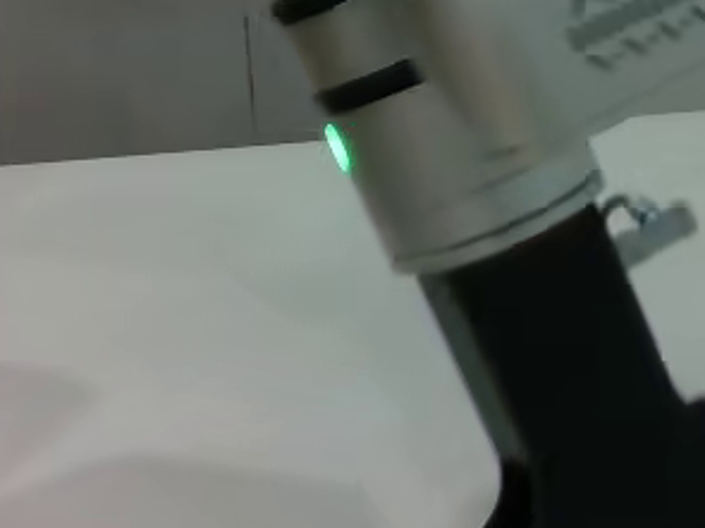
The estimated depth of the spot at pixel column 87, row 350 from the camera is 61.4 cm.
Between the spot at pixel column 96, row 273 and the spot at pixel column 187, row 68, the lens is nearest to the spot at pixel column 96, row 273.
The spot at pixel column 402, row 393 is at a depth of 57.7 cm.
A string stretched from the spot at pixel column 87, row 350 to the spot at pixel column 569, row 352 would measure 31.9 cm.
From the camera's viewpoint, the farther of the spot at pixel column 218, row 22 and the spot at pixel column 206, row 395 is the spot at pixel column 218, row 22.
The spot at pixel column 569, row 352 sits 33.7 cm from the camera.
